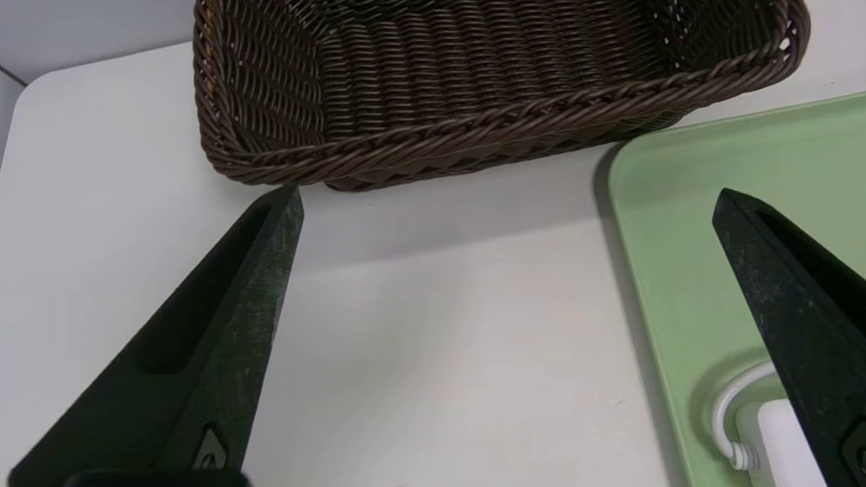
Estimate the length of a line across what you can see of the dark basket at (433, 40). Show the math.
Actual size ≈ 30.0 cm
Opposite edges: (193, 47), (805, 47)
Size in pixels = 805 − 193 = 612 px
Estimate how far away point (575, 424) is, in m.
0.292
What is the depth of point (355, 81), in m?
0.385
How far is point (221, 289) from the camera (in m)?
0.089
